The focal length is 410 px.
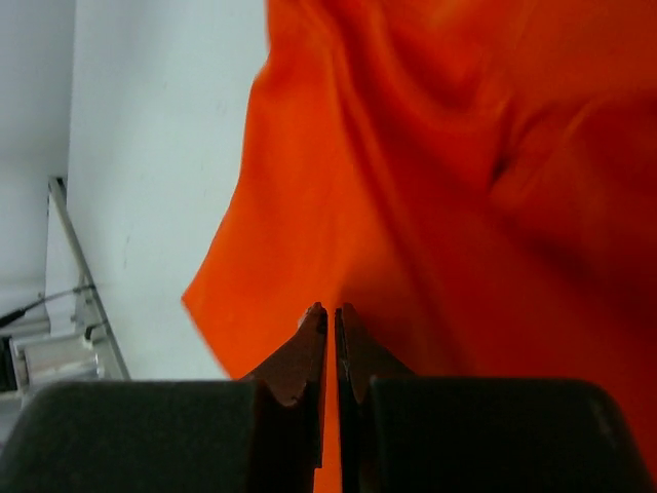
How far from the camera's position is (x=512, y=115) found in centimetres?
11.8

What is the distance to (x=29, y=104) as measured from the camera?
60.4 centimetres

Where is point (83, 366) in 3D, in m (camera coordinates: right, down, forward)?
(-0.307, 0.143, 0.499)

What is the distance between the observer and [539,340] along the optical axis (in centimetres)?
11.6

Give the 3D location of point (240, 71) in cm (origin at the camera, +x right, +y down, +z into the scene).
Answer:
(-5.4, -10.5, 23.9)

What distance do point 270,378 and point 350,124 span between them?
0.107 meters

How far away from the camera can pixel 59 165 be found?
27.10 inches

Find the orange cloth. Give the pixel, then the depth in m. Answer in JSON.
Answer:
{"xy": [462, 154], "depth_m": 0.130}

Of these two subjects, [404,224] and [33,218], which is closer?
[404,224]

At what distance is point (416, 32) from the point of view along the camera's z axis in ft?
0.451

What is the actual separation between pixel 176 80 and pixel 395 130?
0.738ft

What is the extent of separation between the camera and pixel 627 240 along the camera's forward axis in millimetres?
102

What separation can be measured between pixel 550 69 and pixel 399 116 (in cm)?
5.0

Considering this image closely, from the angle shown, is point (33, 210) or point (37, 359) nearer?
point (37, 359)

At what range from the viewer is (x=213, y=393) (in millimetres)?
35

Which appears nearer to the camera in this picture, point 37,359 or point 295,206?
point 295,206

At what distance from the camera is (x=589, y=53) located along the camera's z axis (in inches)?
4.10

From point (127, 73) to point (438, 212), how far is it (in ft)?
1.195
